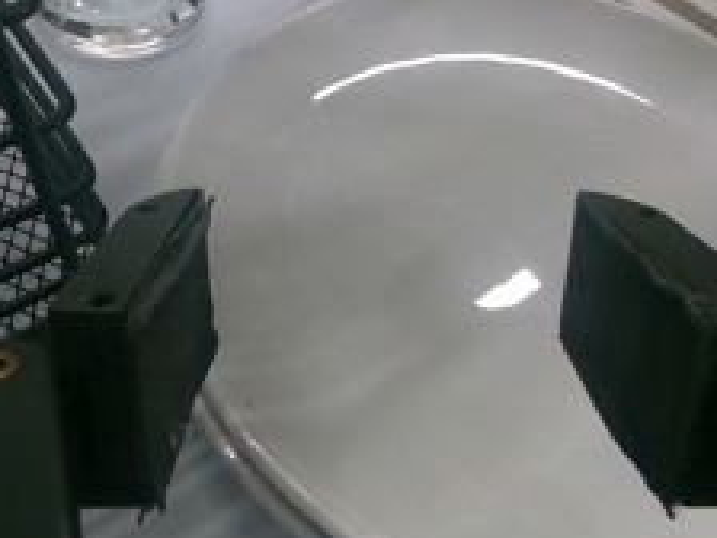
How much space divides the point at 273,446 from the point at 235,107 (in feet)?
0.328

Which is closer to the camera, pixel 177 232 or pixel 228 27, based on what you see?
pixel 177 232

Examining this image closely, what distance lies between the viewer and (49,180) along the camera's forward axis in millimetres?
104

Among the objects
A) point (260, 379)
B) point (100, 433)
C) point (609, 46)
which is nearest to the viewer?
point (100, 433)

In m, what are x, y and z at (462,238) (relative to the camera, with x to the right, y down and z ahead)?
(0.028, -0.008, 0.191)

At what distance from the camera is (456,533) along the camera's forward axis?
0.465 feet

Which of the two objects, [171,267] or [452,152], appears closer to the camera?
[171,267]

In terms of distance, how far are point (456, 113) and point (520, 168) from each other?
1.07 inches

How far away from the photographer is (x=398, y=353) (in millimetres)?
168

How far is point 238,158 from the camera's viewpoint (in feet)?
0.609

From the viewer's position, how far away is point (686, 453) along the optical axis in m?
0.078

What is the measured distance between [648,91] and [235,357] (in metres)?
0.163

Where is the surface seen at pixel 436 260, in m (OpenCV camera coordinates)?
(0.021, -0.002, 0.185)

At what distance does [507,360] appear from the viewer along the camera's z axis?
0.561 ft

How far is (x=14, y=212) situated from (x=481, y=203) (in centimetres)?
12.9

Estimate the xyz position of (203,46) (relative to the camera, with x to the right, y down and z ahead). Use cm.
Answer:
(-5.3, -7.6, 23.3)

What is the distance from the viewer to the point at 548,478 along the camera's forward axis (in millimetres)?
154

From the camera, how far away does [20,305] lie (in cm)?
10.7

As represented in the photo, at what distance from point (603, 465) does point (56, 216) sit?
125 millimetres

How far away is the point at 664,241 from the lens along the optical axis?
89 millimetres

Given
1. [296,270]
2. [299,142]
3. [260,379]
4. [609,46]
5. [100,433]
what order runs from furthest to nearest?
[609,46], [299,142], [296,270], [260,379], [100,433]

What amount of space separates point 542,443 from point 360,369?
4.4cm

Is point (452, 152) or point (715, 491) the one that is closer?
point (715, 491)
